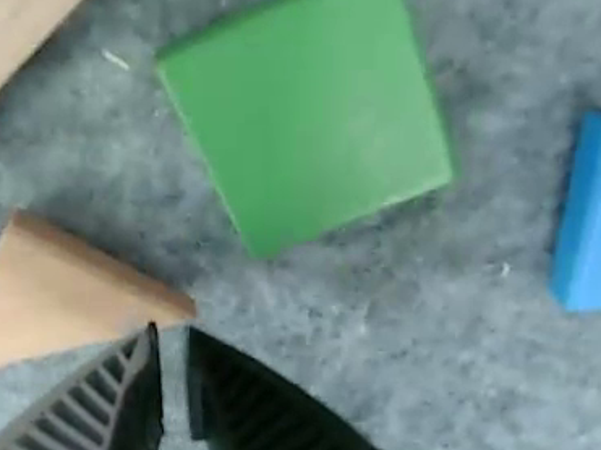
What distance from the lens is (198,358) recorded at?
0.388 feet

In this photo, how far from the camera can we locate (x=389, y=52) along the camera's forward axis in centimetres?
9.9

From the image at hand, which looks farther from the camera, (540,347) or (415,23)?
(540,347)

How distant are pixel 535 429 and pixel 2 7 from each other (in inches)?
5.01

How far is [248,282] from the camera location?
12.5cm

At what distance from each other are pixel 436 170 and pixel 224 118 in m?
0.03

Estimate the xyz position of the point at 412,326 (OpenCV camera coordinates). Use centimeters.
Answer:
(2.0, 1.8, 13.5)

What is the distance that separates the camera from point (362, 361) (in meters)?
0.14

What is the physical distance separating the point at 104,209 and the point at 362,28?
1.86 inches

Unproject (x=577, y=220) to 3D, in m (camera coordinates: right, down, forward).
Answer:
(0.042, -0.001, 0.118)

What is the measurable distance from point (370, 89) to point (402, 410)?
0.240ft

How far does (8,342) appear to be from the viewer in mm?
120

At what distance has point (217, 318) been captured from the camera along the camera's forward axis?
0.425 ft

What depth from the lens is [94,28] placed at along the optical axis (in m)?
0.10

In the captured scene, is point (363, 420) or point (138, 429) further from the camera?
point (363, 420)

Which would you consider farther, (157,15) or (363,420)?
(363,420)

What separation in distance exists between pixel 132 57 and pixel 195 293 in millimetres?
44

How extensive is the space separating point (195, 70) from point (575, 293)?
70 millimetres

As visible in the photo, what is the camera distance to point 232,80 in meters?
0.10

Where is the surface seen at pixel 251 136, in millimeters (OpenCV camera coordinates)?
(-7, -12, 103)

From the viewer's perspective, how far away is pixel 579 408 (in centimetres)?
15.2
